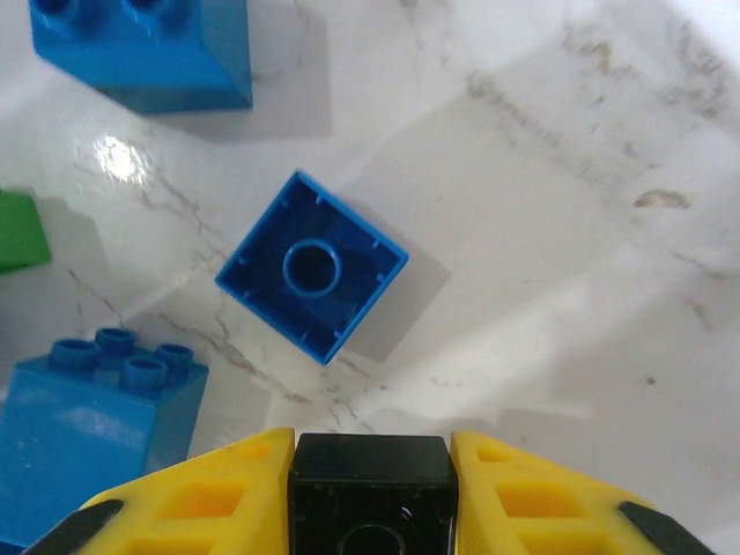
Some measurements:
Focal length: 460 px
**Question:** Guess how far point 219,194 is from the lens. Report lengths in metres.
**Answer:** 0.123 metres

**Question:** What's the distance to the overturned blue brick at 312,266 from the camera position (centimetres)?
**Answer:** 10.7 centimetres

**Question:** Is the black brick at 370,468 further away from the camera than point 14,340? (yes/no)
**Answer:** no

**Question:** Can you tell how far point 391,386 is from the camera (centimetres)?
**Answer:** 12.7 centimetres

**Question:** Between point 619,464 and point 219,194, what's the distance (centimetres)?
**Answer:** 13.5 centimetres

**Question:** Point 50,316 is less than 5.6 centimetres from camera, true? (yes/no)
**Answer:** no

